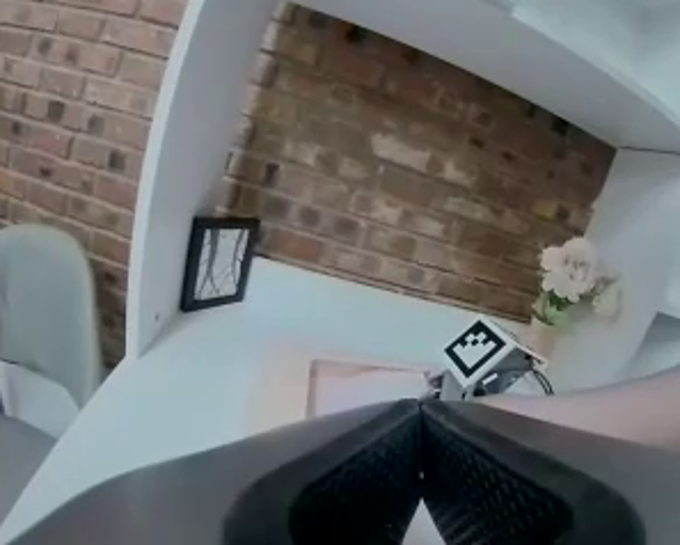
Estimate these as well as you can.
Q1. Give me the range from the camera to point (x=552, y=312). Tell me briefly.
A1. 21.5 inches.

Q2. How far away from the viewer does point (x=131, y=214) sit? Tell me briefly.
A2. Around 26.6 inches.

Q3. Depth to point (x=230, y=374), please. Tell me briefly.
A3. That's 18.4 inches.

